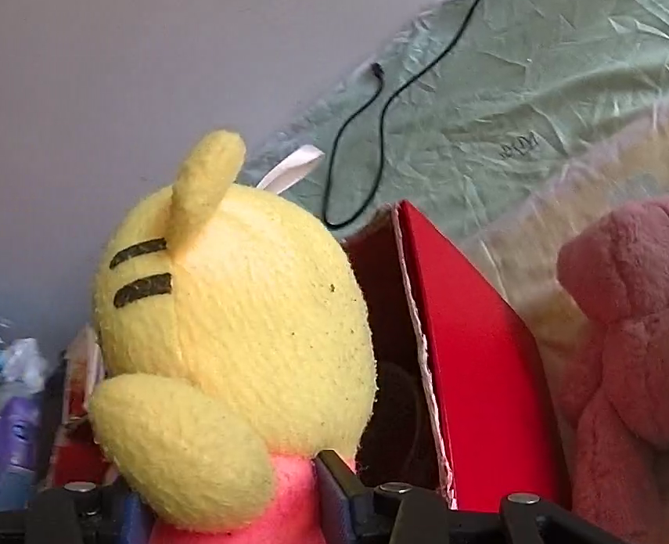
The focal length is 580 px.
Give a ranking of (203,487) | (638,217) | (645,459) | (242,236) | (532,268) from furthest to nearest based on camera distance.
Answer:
(532,268) > (638,217) > (645,459) > (242,236) > (203,487)

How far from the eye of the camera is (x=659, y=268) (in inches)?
8.77

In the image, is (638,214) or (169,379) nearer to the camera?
(169,379)

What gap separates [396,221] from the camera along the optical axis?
23.3 centimetres

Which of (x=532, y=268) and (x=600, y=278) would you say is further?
(x=532, y=268)

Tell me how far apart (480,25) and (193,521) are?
19.82 inches

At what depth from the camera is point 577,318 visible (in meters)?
0.30

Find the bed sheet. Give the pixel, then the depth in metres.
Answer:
(589, 45), 0.385 metres

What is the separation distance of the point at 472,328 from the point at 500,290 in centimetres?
12.4

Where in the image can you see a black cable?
(384, 120)

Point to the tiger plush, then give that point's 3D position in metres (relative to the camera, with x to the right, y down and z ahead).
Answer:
[238, 327], at (-0.023, 0.013, 0.136)

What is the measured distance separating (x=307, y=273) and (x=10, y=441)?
0.82 m

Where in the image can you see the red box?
[464, 344]

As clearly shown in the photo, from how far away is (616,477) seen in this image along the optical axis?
0.21m

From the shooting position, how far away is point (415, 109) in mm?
506

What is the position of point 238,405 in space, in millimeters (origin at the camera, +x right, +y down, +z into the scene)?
(-22, 31, 131)

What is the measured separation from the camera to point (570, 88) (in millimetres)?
379

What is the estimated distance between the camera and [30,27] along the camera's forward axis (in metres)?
0.55

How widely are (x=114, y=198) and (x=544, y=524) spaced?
2.459ft

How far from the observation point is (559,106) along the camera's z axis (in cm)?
38.0

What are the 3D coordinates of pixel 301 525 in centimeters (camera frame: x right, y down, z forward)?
(-0.6, 5.4, 11.7)
